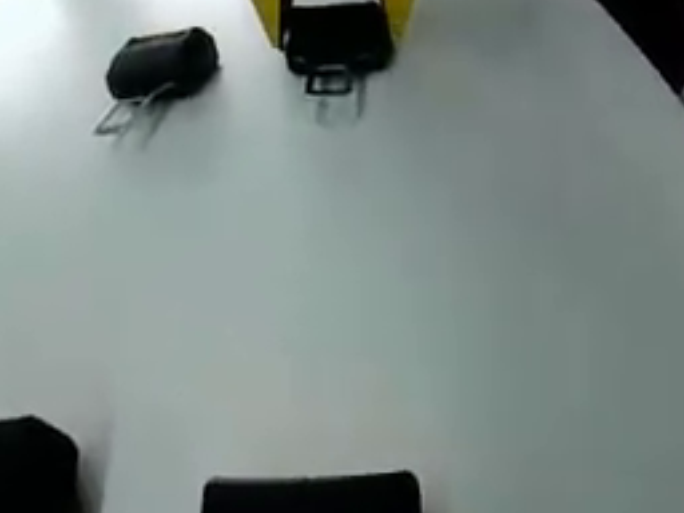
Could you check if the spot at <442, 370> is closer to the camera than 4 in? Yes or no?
No
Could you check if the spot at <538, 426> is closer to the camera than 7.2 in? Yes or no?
Yes
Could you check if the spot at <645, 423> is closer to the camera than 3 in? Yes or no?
No
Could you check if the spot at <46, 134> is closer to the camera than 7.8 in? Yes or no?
No
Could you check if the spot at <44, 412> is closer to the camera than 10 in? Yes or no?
Yes
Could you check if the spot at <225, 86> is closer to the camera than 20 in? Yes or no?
Yes
